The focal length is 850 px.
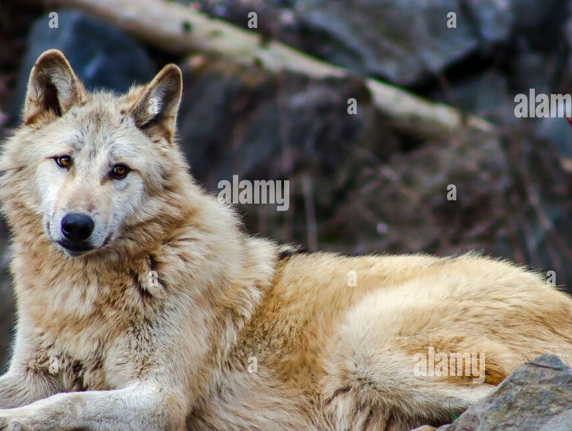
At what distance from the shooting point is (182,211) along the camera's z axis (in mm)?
6020

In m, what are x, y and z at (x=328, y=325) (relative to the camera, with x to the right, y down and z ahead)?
(0.30, 0.77, 5.89)

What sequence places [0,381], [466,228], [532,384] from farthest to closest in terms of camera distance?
[466,228] → [0,381] → [532,384]

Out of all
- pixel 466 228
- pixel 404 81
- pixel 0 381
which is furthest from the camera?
pixel 404 81

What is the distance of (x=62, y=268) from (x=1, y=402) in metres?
0.96

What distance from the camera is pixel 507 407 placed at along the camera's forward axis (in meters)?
4.49

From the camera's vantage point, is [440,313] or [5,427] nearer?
[5,427]

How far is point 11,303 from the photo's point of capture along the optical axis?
11.1 m

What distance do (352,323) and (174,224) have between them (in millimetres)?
1418

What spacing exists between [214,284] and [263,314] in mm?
429

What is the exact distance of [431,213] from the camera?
1110 cm

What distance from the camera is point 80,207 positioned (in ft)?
17.4

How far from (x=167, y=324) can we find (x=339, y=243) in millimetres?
5971

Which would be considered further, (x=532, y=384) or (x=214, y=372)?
(x=214, y=372)

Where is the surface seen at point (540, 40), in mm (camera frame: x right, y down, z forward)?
(4498, -3105, 15240)

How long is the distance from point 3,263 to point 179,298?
6.37m

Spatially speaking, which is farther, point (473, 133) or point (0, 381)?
point (473, 133)

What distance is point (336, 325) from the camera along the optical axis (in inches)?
231

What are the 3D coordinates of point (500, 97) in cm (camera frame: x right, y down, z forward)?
(355, -195, 1426)

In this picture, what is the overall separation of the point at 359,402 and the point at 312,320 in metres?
0.67

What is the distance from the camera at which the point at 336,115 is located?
1161cm

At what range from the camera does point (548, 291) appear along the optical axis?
5924 mm

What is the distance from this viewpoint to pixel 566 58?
15.0 m
